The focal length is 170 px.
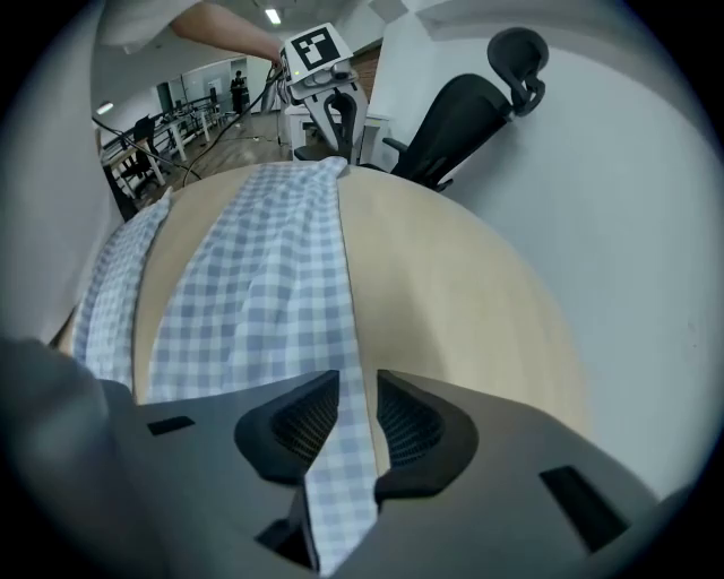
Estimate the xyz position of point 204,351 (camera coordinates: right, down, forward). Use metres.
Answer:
(-0.133, 0.056, 0.112)

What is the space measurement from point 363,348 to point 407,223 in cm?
18.1

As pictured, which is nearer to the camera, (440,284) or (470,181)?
(440,284)

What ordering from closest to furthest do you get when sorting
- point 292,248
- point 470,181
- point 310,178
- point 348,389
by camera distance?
1. point 348,389
2. point 292,248
3. point 310,178
4. point 470,181

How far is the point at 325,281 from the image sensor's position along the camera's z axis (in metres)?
0.163

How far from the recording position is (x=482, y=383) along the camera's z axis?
0.426ft

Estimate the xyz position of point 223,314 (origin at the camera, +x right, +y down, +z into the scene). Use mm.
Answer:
(-123, 26, 131)

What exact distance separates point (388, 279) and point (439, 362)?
3.67 inches

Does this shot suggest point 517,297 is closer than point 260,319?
No

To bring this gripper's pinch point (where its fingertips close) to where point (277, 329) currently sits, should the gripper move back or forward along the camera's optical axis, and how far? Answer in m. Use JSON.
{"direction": "forward", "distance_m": 0.027}

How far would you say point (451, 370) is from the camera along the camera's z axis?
13.5 cm

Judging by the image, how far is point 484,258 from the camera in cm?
22.1

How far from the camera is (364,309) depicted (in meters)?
0.154

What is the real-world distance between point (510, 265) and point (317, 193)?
0.332 metres

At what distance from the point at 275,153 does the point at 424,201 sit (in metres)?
2.731

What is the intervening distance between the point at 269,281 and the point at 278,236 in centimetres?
5.8

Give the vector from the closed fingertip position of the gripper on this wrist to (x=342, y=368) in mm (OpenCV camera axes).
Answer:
(-6, 11, 19)

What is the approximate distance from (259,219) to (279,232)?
42 mm

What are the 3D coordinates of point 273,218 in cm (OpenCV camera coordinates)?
(-10.9, -8.7, 19.8)

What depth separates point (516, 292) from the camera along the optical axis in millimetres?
198

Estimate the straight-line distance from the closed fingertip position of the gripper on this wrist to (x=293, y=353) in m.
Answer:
0.049

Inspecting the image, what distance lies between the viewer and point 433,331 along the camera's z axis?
0.152m

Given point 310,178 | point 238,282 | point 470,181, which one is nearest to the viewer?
point 238,282

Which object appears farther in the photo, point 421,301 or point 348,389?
point 421,301

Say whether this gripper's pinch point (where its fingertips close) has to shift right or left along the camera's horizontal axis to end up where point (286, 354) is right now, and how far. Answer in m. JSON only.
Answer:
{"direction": "left", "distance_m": 0.050}

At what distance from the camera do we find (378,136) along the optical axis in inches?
32.82

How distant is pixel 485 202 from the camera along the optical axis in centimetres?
56.7
